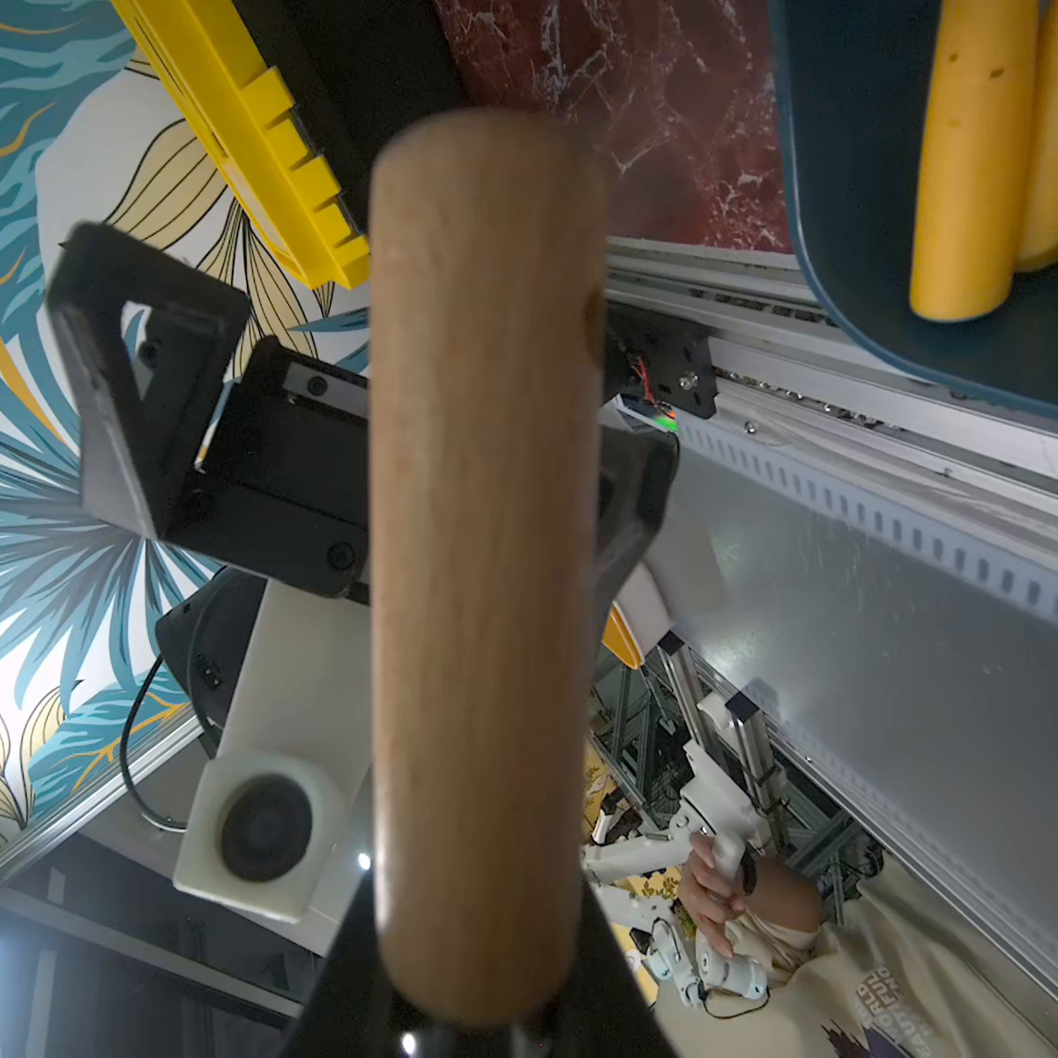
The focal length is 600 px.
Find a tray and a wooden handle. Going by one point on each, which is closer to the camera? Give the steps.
Tray: at (919, 368), depth ~ 19.7 cm
Wooden handle: at (480, 547), depth ~ 5.4 cm
Depths: 5.4 < 19.7
Answer: wooden handle
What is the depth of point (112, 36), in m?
0.509
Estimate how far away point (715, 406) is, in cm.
42.2
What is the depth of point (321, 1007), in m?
0.062
